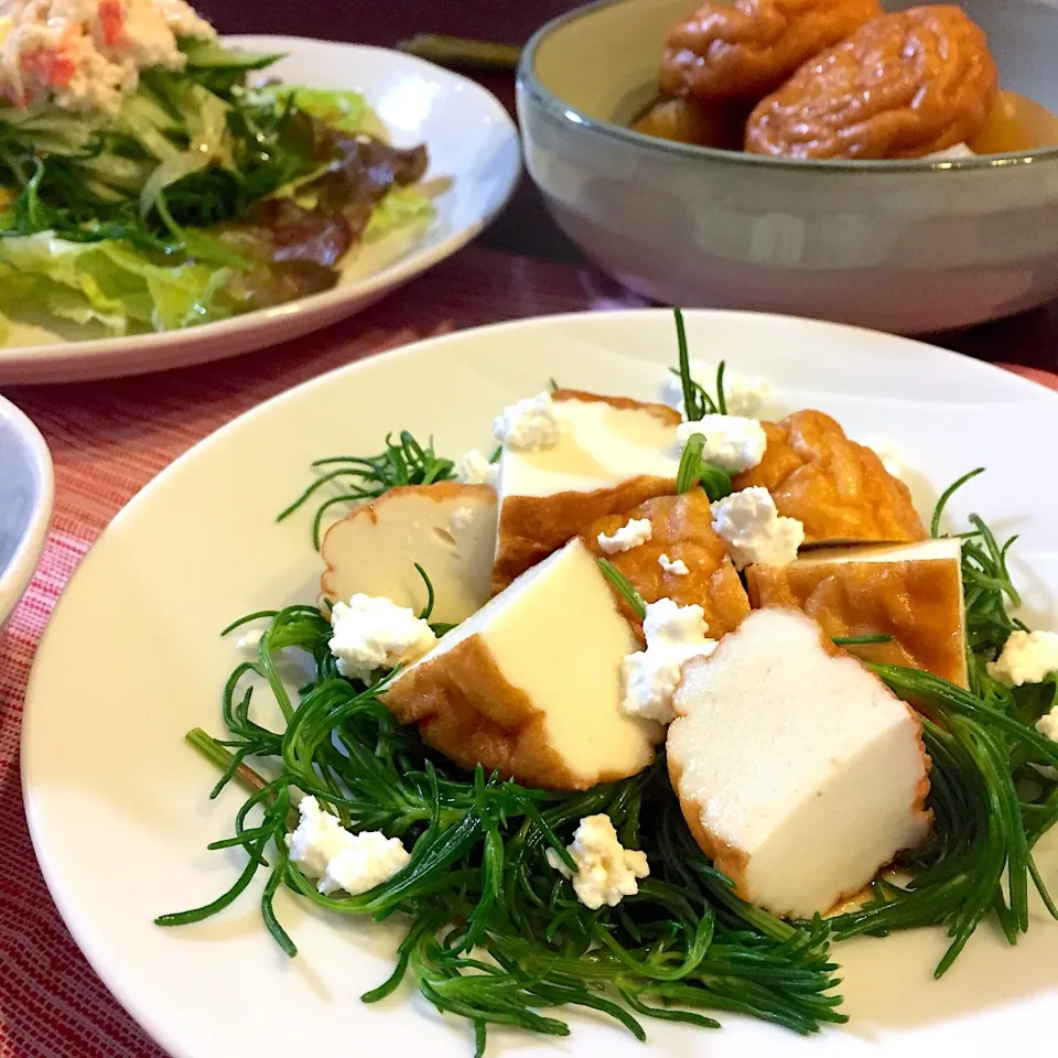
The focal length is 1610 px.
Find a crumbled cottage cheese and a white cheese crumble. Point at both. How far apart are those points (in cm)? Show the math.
Crumbled cottage cheese: pixel (342, 852), depth ≈ 28.3 cm
White cheese crumble: pixel (662, 658), depth ≈ 30.1 cm
Difference across the image ≈ 6.7 cm
Depth difference = 30.1 - 28.3 = 1.8 cm
Straight-line distance = √(difference across the image² + depth difference²) = √(6.7² + 1.8²) = 6.9 cm
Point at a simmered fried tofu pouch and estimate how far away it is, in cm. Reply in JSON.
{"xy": [833, 485], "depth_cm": 32.8}
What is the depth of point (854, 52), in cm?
39.4
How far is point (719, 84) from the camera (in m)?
0.415
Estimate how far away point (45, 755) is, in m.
0.284
